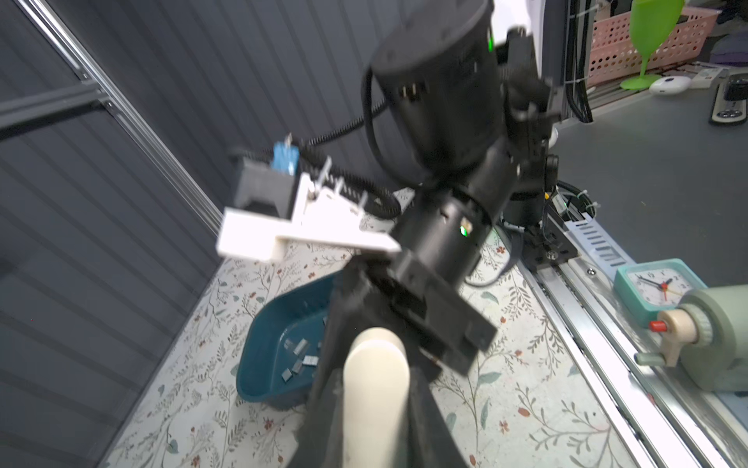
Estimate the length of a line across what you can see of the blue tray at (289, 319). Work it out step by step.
Actual size ≈ 16.9 cm
Edges: (267, 403), (297, 287)
Apparent size = sqrt((297 - 267)^2 + (403 - 287)^2) = 120 px
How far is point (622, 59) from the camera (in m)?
0.675
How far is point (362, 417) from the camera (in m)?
0.071
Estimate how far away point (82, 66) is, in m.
0.566
